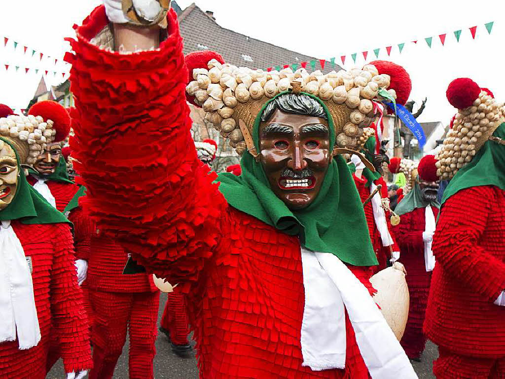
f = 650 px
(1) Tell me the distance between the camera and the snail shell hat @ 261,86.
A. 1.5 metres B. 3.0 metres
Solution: A
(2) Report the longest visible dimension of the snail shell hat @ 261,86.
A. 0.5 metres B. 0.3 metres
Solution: A
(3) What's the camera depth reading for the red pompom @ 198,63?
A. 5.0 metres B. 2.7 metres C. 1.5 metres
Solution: C
